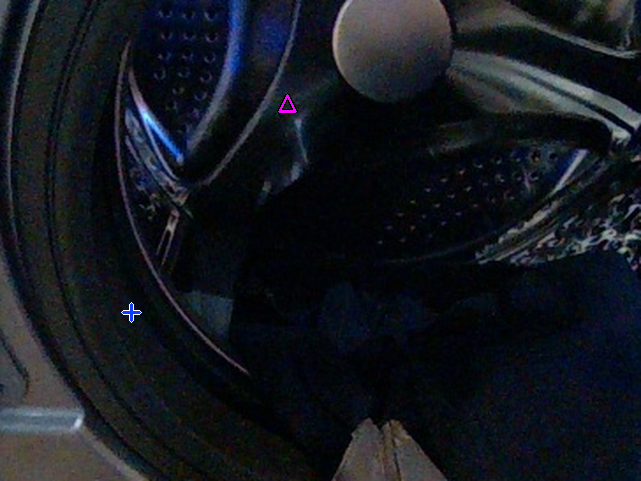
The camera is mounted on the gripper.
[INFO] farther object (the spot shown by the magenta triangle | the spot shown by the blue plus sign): the spot shown by the magenta triangle
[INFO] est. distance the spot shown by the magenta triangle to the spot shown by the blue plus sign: 16.6 in
